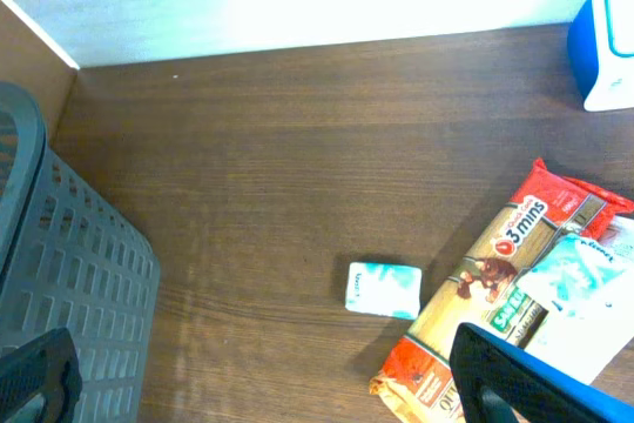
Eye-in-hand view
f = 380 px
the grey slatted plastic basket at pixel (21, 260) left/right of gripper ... left
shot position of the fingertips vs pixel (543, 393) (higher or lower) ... higher
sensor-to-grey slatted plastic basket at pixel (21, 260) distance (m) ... 0.25
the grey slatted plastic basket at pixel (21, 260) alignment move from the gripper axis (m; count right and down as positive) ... (-0.16, 0.07)
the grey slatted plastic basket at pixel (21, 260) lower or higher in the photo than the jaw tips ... higher
